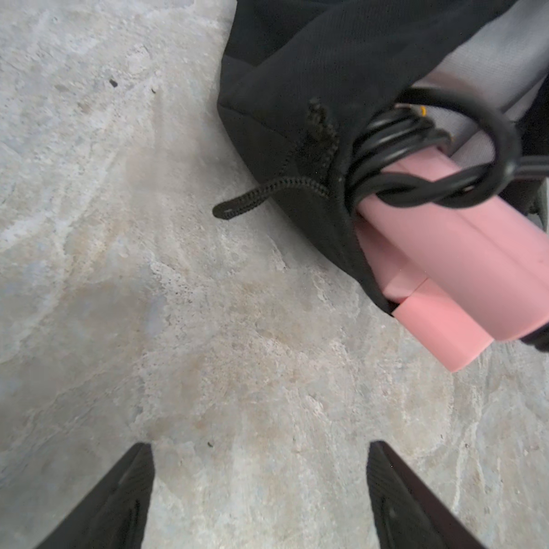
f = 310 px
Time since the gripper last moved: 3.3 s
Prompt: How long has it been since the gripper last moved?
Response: 3.3 seconds

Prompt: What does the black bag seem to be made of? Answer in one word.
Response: Fabric

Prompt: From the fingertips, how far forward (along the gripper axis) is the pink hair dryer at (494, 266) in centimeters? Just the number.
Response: 3.2

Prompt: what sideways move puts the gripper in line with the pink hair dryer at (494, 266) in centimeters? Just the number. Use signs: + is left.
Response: -7.8

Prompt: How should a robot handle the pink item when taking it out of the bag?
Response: Grip its pink body gently and keep the wrapped black cord from snagging on the bag.

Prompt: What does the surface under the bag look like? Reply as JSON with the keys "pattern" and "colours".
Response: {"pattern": "mottled, stone-like", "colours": ["grey", "beige"]}

